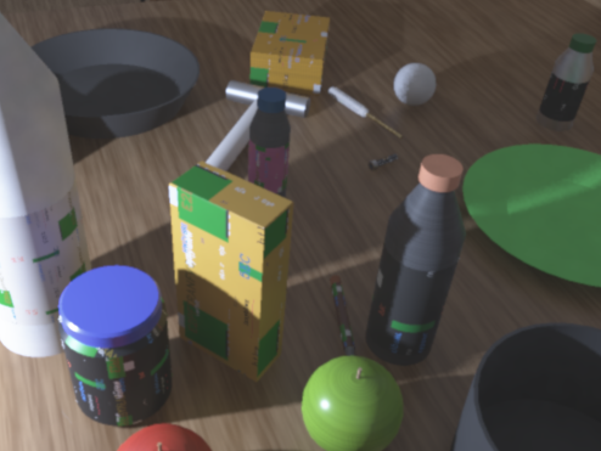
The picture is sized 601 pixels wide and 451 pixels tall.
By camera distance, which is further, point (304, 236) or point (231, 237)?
point (304, 236)

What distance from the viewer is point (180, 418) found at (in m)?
0.55

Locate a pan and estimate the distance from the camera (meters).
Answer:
(112, 79), 0.952 meters

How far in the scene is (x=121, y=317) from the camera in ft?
1.58

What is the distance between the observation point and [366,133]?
90.0cm

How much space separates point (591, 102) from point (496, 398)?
0.60m

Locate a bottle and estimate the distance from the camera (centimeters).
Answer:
(567, 84), 89.6 centimeters

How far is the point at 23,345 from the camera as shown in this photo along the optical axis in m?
0.58

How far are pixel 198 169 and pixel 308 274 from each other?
0.692 feet

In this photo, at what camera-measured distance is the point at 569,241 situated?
0.75 metres

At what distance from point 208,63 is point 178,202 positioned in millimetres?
554

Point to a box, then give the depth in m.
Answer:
[230,266], 0.516 m

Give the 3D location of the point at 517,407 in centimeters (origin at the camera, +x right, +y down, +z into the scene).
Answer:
(18.3, 15.4, 57.7)

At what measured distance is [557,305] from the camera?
2.232 feet

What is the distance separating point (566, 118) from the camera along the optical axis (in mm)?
926

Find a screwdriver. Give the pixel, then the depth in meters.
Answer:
(358, 108), 0.927 meters

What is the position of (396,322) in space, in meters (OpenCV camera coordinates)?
(0.080, 0.082, 0.576)

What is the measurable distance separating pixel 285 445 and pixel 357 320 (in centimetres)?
15.2

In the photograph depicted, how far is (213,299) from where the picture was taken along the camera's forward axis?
0.55 metres
